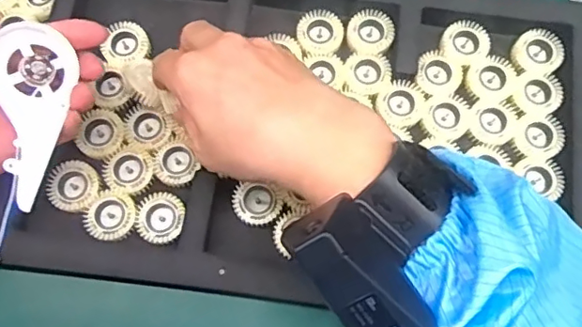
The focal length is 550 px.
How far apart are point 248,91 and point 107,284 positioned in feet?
0.565

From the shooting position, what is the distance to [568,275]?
259 millimetres

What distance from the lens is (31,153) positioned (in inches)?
11.23

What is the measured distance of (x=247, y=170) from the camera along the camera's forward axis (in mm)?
260

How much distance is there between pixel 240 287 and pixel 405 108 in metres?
0.157

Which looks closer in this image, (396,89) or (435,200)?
(435,200)

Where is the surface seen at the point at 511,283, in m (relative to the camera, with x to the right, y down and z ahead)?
(0.093, 0.050, 0.232)

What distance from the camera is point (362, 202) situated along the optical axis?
9.55 inches

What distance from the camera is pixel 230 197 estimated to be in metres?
0.348

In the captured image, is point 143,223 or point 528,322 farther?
point 143,223

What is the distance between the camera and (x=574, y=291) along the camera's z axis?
254 mm

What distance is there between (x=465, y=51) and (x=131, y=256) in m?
0.255

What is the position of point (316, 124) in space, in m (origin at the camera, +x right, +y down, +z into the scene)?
(0.012, -0.018, 0.251)

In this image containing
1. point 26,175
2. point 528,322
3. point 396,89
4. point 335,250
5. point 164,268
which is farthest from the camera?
point 396,89

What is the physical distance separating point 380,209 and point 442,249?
3.3 centimetres

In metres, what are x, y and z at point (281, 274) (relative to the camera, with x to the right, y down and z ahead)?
(-0.006, 0.065, 0.324)

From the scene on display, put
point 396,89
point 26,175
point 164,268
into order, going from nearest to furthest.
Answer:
point 26,175, point 164,268, point 396,89

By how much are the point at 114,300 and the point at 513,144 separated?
0.273 m

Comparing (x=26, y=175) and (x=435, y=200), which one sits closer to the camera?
(x=435, y=200)

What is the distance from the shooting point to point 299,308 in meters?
0.347

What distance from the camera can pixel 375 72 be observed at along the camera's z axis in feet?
1.220

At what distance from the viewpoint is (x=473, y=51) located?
14.68 inches
